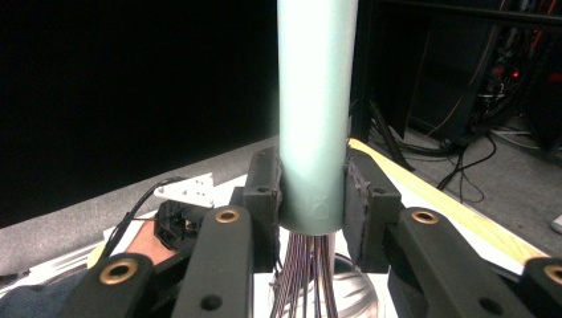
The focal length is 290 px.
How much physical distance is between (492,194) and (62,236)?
2002 millimetres

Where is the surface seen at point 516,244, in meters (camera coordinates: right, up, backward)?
(0.362, -0.132, -0.438)

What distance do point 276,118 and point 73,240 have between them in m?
1.123

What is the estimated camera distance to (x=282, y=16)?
85mm

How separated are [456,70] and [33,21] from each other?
5.528 ft

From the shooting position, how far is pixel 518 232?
117.5 cm

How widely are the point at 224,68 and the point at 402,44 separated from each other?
0.837 meters

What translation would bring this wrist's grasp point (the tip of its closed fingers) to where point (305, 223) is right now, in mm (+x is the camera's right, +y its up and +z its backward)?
(-1, -14, 19)

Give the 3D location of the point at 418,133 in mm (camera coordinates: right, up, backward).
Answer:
(857, 158, -1788)

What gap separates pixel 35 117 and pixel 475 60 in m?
1.792

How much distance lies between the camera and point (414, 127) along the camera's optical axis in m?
1.766

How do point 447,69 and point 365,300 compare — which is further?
point 447,69

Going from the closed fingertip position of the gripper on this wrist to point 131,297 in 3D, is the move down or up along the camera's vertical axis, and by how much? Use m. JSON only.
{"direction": "down", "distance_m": 0.018}

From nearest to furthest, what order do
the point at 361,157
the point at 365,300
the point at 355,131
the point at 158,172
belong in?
the point at 361,157
the point at 365,300
the point at 158,172
the point at 355,131

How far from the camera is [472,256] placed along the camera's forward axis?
0.058 metres

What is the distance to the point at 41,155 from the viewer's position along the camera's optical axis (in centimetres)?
109.5

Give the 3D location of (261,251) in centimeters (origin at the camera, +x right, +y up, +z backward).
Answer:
(-0.5, -2.6, -8.0)

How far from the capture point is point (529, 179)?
1.409 metres

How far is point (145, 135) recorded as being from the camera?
1266 mm

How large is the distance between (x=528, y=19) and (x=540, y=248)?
0.855 meters

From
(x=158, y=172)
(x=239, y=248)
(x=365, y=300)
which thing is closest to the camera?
(x=239, y=248)

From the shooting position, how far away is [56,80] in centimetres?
99.4

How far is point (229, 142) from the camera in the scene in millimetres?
1521

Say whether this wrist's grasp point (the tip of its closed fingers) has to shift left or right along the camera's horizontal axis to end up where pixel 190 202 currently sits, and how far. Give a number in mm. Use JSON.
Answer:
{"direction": "left", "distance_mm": 116}

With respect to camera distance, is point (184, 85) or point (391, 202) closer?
point (391, 202)

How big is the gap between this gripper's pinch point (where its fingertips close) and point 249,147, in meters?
1.522

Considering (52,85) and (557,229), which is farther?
(557,229)
